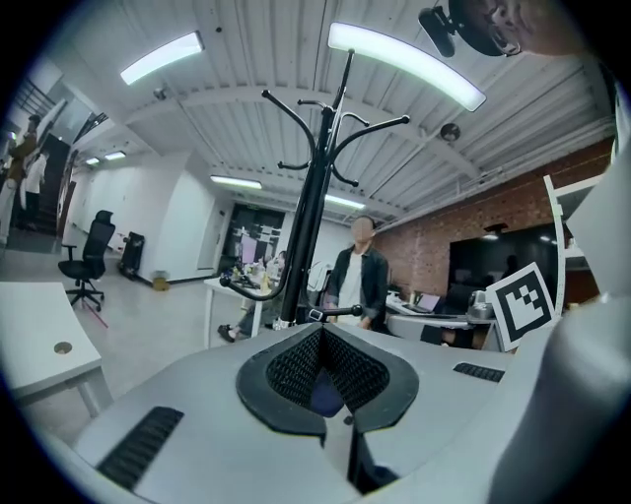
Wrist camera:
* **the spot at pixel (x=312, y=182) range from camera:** 0.31 m
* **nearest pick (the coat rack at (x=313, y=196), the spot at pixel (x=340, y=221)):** the coat rack at (x=313, y=196)
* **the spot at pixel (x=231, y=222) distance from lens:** 4.57 m
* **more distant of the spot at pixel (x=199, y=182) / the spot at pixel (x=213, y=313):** the spot at pixel (x=199, y=182)
